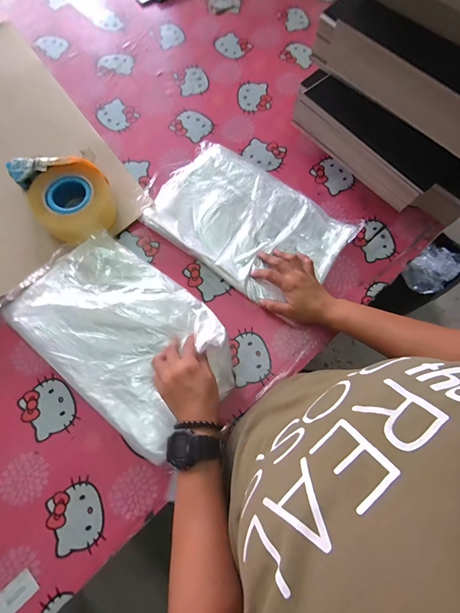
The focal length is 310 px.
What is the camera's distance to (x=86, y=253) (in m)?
0.51

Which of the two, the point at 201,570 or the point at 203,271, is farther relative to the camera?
the point at 203,271

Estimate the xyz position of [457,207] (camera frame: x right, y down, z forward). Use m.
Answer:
(0.388, -0.169, 0.527)

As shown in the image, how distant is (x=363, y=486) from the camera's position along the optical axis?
195 mm

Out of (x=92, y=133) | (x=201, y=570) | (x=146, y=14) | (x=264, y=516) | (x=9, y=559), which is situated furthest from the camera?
(x=146, y=14)

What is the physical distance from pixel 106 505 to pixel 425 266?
1.16 metres

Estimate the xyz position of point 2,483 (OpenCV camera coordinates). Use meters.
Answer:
(-0.317, 0.248, 0.430)

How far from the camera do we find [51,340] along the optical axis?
468 mm

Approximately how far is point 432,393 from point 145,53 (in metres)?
0.84

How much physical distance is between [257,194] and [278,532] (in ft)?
1.68

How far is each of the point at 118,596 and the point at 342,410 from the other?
1431mm

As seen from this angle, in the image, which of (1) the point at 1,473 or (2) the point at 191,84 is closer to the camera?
(1) the point at 1,473

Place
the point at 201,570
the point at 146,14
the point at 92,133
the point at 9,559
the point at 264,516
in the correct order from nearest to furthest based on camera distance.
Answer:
the point at 264,516 → the point at 201,570 → the point at 9,559 → the point at 92,133 → the point at 146,14

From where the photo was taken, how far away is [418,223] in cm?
57.7

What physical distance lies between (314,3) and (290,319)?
79.6cm

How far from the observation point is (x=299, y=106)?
1.730 feet

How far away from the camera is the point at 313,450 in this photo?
0.23 metres

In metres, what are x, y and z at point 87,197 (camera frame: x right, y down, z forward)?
(-0.234, -0.179, 0.508)

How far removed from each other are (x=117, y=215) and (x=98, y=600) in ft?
4.49

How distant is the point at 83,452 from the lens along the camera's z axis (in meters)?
0.45

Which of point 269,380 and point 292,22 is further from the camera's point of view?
point 292,22

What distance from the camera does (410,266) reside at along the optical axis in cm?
112.1

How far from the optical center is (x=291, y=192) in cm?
57.5
